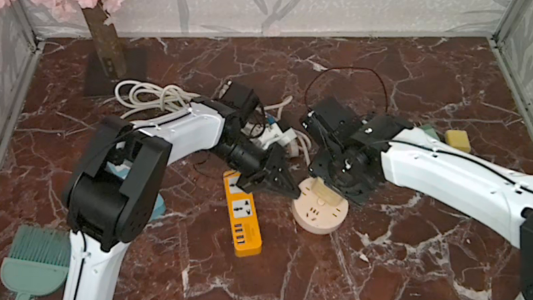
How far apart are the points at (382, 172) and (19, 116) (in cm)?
82.6
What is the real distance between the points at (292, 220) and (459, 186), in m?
0.444
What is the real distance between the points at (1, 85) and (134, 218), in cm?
74.1
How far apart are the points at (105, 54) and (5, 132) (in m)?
0.288
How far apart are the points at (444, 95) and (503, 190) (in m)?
0.655
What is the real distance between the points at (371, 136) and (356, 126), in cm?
7.2
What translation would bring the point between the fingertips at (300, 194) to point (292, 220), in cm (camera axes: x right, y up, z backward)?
-1.1, -5.5, -3.3
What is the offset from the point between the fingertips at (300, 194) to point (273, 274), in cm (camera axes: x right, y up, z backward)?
-5.0, -13.5, 2.4
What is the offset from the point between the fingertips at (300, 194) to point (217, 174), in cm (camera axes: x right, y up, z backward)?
-15.6, 1.7, -9.8
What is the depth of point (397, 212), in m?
0.944
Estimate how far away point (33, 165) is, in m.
1.006
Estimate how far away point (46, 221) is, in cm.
93.1
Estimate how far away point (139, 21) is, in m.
1.239
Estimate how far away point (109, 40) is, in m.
1.049
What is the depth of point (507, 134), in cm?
105.5
